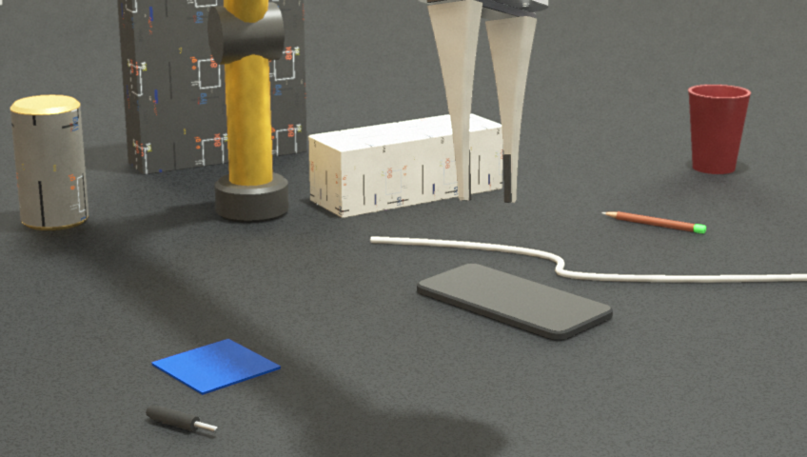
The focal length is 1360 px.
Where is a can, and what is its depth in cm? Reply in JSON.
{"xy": [49, 162], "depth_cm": 131.2}
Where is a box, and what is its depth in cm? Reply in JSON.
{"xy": [400, 165], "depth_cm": 139.3}
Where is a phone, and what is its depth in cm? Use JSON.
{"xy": [516, 301], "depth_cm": 113.5}
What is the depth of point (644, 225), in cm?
135.2
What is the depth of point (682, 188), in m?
1.473
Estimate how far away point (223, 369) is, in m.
1.019
